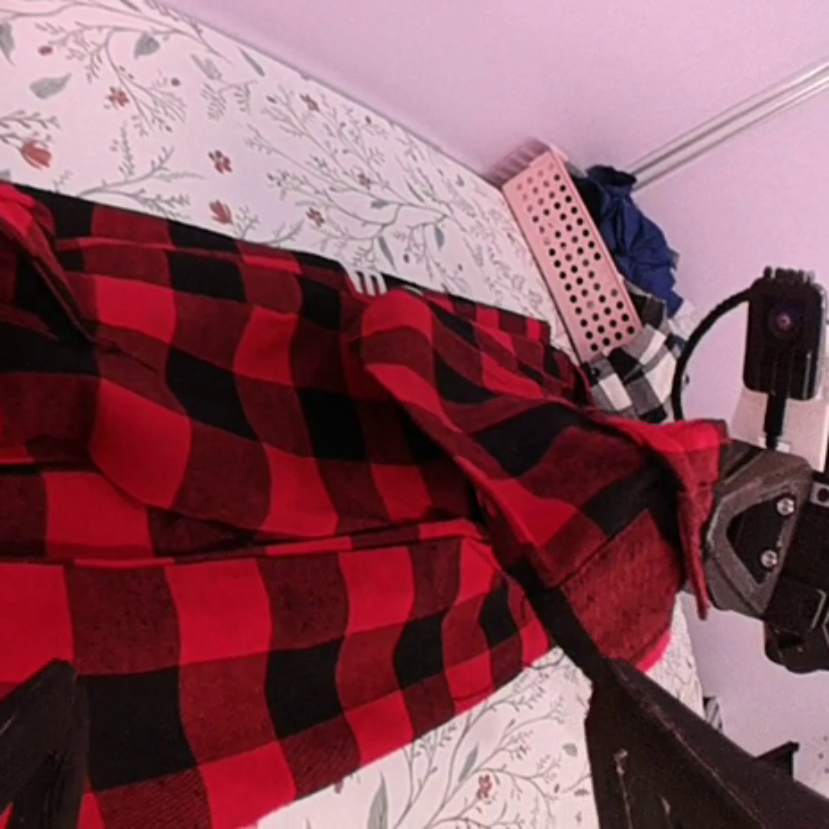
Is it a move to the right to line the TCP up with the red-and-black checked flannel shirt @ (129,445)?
No.

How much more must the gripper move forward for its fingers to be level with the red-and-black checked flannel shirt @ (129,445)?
10.8 cm.

